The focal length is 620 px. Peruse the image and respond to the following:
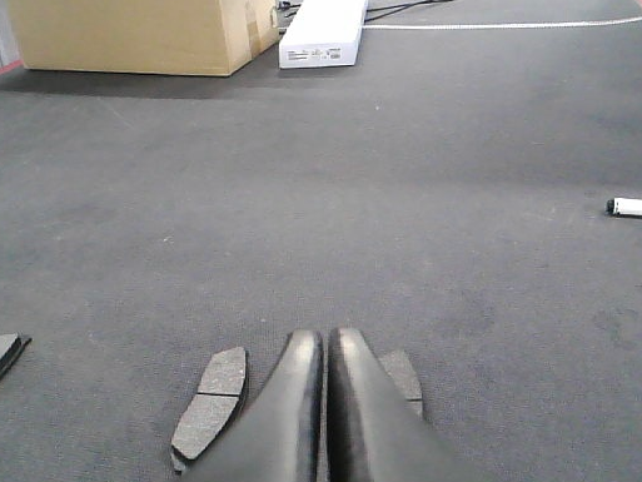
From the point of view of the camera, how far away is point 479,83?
1.004 metres

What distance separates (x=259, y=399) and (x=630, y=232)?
600 millimetres

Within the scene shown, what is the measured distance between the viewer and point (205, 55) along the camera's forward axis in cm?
112.2

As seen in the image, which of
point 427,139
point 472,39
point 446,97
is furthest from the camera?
point 472,39

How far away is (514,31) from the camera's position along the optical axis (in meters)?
1.248

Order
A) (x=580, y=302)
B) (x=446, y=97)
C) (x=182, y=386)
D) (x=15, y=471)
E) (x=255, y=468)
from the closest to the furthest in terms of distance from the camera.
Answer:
(x=255, y=468) → (x=15, y=471) → (x=182, y=386) → (x=580, y=302) → (x=446, y=97)

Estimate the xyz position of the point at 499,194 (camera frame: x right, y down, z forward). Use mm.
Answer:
(199, -52, 687)

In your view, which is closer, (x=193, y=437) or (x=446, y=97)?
(x=193, y=437)

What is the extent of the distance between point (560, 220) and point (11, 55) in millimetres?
1249

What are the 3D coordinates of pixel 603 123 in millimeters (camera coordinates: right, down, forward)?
(379, -158, 829)

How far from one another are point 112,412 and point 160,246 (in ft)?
0.730

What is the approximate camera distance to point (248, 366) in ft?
1.594

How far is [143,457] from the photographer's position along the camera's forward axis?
424 millimetres

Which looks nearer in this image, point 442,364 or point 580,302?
point 442,364

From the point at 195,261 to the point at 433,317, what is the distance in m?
0.245

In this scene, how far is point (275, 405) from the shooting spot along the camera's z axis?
3.51 inches

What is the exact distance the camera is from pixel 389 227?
2.120 feet

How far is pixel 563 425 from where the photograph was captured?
41.7 centimetres

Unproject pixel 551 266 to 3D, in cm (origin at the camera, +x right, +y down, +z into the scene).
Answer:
(20.9, 2.3, 56.5)

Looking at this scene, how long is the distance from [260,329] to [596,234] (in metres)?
0.337

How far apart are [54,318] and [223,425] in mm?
221

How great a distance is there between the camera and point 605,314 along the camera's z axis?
0.504m

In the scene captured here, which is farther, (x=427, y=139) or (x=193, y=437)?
(x=427, y=139)
